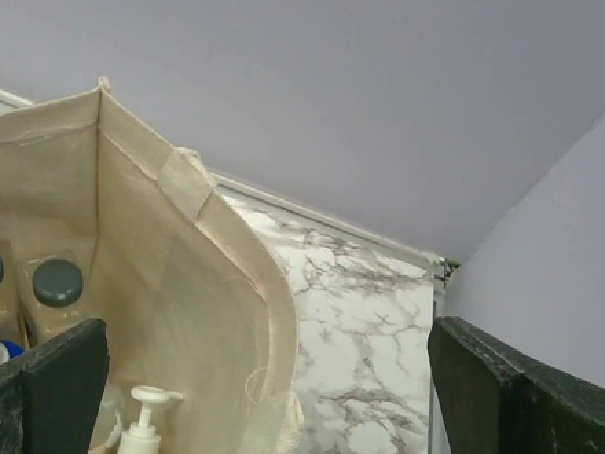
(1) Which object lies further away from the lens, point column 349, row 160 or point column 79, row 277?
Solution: point column 349, row 160
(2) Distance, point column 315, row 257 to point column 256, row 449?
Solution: about 48.2 cm
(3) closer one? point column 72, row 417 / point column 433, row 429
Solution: point column 72, row 417
